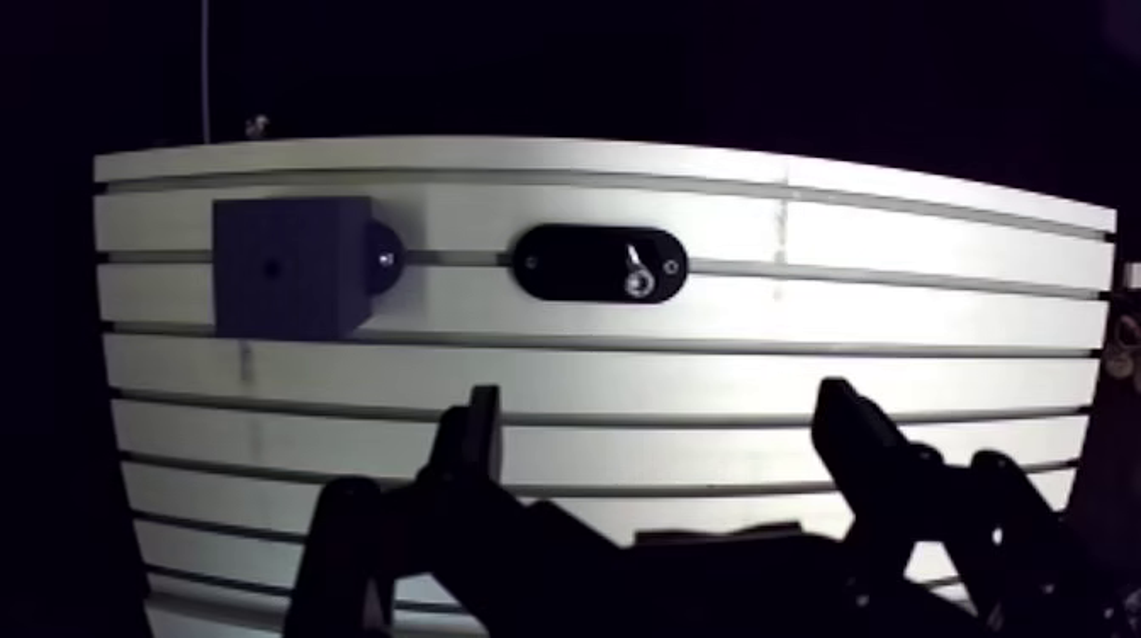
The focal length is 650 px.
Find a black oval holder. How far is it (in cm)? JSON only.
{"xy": [578, 263], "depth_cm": 38.0}
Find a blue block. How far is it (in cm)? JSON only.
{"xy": [289, 265], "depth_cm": 31.9}
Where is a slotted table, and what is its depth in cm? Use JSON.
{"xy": [680, 382], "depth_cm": 40.6}
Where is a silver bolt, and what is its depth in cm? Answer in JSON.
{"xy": [637, 274], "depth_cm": 37.8}
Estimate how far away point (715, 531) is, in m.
0.426
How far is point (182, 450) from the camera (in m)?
0.412
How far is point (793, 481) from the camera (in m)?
0.423
